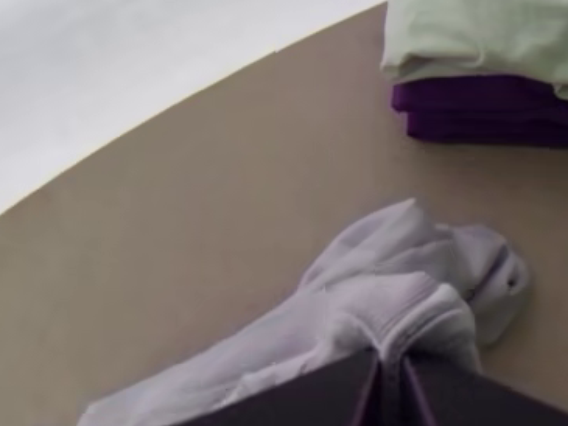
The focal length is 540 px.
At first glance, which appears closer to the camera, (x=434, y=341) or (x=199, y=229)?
(x=434, y=341)

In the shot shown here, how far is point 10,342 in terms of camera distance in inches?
12.51

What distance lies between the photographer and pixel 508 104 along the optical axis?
304mm

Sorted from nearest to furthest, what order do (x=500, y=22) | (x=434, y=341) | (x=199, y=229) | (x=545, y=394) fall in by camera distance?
(x=434, y=341)
(x=545, y=394)
(x=500, y=22)
(x=199, y=229)

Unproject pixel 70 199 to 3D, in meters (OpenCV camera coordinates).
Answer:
(-0.158, -0.010, 0.373)

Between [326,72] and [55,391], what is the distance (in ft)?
0.963

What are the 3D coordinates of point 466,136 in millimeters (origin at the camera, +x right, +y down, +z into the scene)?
(118, -51, 334)

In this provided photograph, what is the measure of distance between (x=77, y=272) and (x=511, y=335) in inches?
10.68

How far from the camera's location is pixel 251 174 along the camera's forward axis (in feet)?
1.169

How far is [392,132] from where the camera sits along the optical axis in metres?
0.356

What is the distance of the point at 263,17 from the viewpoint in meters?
0.469

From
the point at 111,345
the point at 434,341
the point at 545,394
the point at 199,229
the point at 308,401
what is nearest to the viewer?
the point at 308,401

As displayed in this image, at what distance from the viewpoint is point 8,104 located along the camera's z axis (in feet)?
1.274

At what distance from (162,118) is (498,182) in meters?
0.249

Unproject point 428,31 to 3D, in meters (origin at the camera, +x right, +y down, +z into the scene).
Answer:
(0.080, -0.105, 0.288)

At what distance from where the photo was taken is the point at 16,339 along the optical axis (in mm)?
319

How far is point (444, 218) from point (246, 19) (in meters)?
0.266

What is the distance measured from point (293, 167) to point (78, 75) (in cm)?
20.4

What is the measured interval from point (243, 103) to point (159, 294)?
0.517 feet

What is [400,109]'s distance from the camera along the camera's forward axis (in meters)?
0.331

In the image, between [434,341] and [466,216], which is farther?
[466,216]

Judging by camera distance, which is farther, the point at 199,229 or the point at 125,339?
the point at 199,229

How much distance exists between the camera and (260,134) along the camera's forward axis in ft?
1.229
